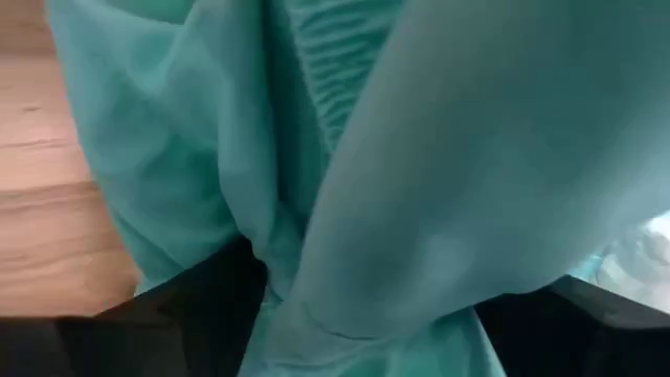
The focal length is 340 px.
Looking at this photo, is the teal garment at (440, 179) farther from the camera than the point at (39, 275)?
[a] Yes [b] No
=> b
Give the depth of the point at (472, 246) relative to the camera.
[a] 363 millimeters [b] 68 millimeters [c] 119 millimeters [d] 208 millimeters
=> b
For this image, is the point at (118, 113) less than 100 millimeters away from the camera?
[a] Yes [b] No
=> a
